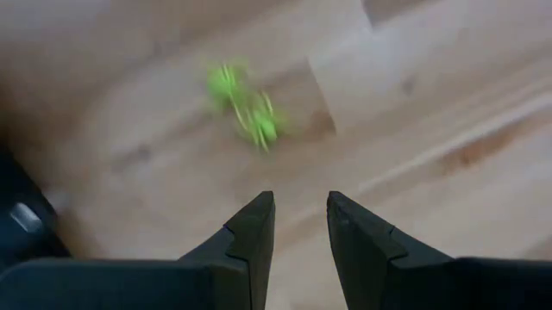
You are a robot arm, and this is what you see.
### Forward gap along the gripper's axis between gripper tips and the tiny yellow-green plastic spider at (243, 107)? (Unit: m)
Roughly 0.062 m.

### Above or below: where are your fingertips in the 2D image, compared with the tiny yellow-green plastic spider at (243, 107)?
In the 2D image, the fingertips are below the tiny yellow-green plastic spider at (243, 107).

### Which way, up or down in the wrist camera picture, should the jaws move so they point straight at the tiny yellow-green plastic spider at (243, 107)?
In the picture, up.

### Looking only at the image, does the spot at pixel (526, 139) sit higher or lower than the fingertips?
The spot at pixel (526, 139) is higher in the image.

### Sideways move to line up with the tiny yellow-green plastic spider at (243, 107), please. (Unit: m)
Looks like 0.030 m to the left.

